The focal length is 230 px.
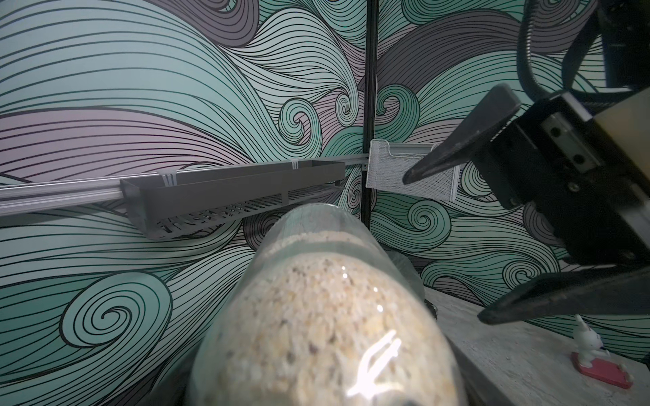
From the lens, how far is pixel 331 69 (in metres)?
0.662

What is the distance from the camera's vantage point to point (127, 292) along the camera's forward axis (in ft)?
1.253

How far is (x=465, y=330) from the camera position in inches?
22.12

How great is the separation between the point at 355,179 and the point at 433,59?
409 millimetres

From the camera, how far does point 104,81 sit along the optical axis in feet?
1.060

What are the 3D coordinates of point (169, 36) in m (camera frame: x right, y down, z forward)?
(-0.246, -0.260, 0.369)

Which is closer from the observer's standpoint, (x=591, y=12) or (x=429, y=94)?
(x=591, y=12)

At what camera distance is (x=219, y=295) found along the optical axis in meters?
0.510

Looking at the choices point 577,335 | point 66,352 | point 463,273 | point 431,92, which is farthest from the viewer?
point 463,273

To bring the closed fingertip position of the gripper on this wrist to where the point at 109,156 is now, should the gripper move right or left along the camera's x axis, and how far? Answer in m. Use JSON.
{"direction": "left", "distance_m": 0.313}

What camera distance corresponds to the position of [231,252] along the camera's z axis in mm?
517

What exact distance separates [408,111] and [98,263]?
829 mm

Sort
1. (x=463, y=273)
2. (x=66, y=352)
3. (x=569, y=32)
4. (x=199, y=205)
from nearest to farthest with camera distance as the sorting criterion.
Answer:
(x=199, y=205) < (x=66, y=352) < (x=569, y=32) < (x=463, y=273)

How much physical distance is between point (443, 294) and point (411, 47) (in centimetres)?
71.4

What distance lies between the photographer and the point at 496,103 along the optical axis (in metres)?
0.150

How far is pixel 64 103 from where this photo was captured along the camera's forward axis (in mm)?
298

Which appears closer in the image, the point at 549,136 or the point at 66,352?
the point at 549,136

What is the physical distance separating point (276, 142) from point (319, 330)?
0.538 m

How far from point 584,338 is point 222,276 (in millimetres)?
744

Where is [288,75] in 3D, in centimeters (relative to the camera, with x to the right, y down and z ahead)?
(-7.9, -29.8, 55.2)

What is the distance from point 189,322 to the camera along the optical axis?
0.467 metres

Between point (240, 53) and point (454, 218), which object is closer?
point (240, 53)

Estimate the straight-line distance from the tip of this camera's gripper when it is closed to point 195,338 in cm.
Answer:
51.4

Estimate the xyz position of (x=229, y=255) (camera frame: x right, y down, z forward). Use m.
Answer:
(-0.206, 0.101, 0.512)

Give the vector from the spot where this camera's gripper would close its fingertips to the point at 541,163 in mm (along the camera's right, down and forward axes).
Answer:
(159, -80, 69)

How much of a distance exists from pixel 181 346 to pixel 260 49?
0.601m

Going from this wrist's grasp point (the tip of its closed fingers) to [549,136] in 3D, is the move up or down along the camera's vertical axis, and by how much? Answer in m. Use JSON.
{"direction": "up", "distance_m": 0.096}
